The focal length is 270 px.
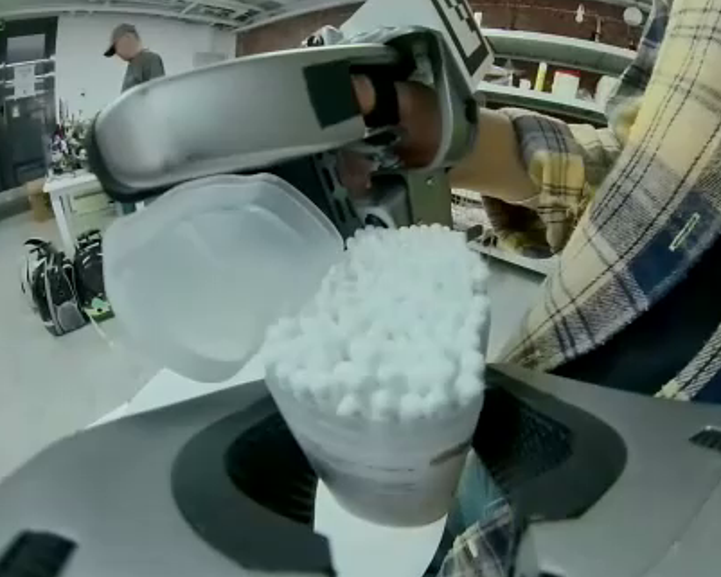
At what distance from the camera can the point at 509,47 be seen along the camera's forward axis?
1.405 metres

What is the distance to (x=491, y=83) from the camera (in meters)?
1.544

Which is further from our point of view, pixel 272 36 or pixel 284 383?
pixel 272 36

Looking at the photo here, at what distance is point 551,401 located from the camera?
0.206ft

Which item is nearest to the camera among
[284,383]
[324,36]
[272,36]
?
[284,383]

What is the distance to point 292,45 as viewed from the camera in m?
2.992

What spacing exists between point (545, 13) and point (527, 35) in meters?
0.838

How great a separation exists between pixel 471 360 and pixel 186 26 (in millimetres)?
5961

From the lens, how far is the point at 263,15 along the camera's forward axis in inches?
116.98

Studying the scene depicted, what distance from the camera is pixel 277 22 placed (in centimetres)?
296.0

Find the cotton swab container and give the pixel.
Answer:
(378,448)

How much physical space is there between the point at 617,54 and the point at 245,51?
5393 millimetres

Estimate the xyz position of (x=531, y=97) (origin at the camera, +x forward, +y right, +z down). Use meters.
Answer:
(1.369, 1.191, -1.316)

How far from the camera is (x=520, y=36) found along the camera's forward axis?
116.4 centimetres

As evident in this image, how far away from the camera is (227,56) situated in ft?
12.157

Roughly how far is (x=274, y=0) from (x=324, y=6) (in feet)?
2.807

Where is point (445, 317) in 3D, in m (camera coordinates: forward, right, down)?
(0.063, 0.020, 0.007)

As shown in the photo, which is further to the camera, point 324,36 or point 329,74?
point 324,36
